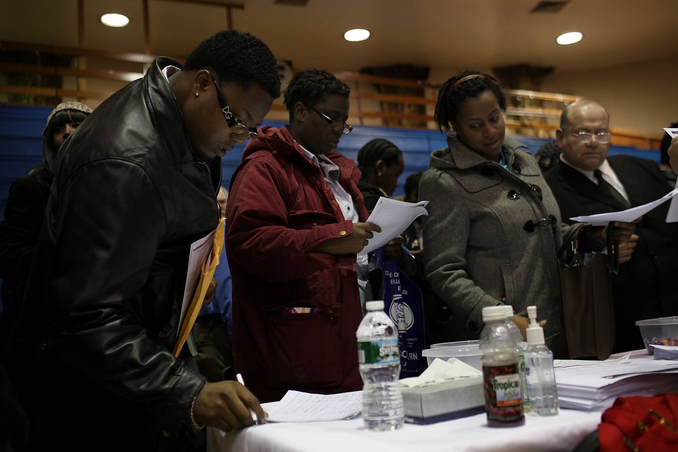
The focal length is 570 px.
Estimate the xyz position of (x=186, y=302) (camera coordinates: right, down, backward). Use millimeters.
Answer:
(-320, 161, -1199)

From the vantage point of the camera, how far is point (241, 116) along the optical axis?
4.25ft

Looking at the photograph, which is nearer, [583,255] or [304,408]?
[304,408]

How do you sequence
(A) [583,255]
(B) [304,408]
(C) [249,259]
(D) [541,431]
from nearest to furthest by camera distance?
(D) [541,431], (B) [304,408], (C) [249,259], (A) [583,255]

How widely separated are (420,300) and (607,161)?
1.19 m

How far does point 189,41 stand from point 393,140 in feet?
12.0

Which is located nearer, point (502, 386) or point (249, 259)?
point (502, 386)

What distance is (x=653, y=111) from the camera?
1055 centimetres

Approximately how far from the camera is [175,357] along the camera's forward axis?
1.03 m

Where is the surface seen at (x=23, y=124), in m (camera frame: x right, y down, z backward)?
(-2.87, -0.93, -5.20)

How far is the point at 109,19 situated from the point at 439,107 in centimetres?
668

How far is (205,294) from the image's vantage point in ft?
4.10

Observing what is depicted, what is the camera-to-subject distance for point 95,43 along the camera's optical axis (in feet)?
27.1

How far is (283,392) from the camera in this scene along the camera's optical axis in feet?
5.13

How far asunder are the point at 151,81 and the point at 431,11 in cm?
746

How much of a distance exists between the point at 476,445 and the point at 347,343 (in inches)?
33.9

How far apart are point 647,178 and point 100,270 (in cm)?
238

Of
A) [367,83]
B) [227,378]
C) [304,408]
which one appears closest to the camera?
[304,408]

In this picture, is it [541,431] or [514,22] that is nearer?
[541,431]

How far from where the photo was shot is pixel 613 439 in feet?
2.77

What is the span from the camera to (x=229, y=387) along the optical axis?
103 cm

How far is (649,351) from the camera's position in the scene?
1654 millimetres

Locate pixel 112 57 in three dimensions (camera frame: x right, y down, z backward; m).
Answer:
(-2.70, -2.01, -6.80)
